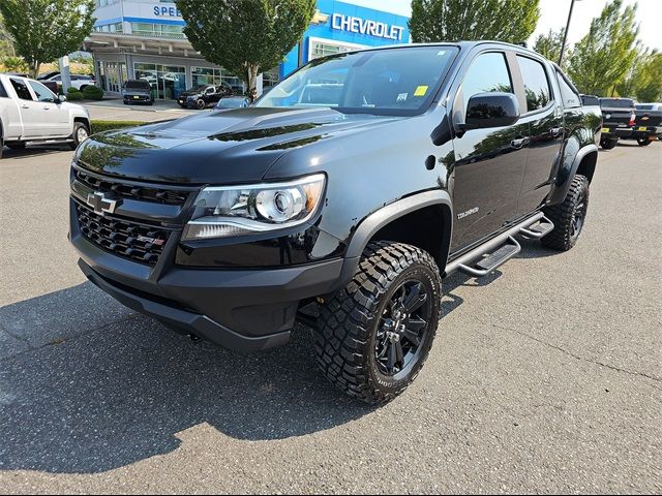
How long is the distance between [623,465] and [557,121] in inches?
118

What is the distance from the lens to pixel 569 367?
9.61ft

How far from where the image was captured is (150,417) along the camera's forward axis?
233 cm

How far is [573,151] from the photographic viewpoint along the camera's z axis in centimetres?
462

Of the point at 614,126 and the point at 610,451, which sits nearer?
the point at 610,451

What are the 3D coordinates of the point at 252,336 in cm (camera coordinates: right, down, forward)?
(-34, 38, 204)

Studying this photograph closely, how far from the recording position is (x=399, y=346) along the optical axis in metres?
2.52

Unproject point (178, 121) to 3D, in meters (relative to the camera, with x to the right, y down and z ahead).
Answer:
(-0.93, -0.78, 2.89)

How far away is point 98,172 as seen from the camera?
7.52 feet

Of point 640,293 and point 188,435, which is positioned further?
point 640,293

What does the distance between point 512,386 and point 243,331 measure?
1.63 m

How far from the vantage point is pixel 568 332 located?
3.38 metres

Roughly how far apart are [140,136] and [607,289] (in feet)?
13.1

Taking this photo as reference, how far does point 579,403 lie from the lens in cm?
257

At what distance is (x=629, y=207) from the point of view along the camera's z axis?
7.96m

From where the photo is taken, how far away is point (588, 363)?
2.98 m

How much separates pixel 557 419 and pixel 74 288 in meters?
3.54

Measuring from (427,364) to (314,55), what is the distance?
35.8 m

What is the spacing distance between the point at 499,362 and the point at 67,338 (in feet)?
9.02

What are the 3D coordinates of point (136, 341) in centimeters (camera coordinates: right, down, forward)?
(-125, 60, 302)

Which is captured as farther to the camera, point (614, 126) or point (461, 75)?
point (614, 126)

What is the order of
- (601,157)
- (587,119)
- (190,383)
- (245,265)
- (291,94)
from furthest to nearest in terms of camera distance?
1. (601,157)
2. (587,119)
3. (291,94)
4. (190,383)
5. (245,265)

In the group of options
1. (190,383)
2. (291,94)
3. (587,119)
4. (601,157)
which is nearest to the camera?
(190,383)
